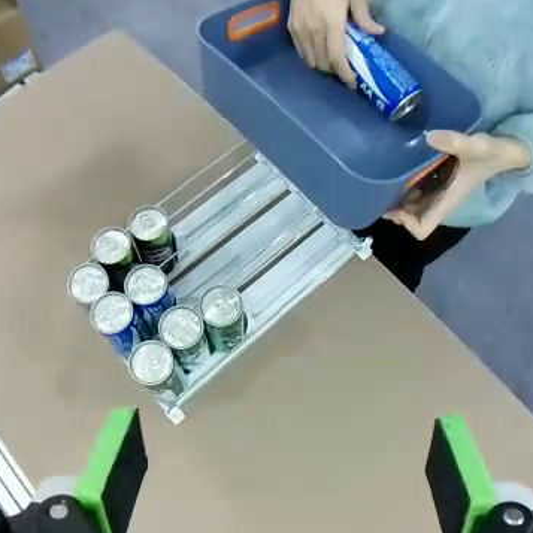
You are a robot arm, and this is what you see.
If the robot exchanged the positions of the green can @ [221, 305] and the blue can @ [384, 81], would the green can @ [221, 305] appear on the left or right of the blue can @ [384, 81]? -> Right
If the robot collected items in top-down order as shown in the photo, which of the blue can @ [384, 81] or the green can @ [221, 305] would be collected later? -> The green can
